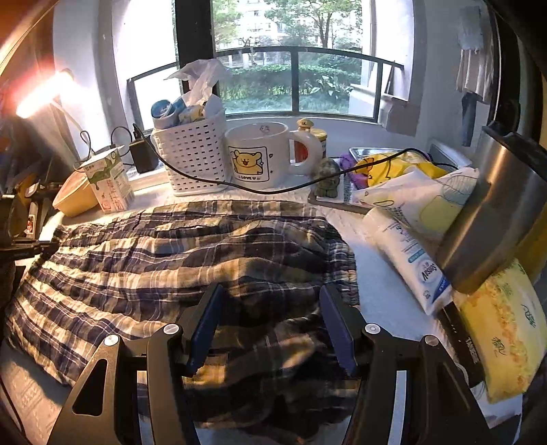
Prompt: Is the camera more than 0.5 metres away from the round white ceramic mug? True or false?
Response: False.

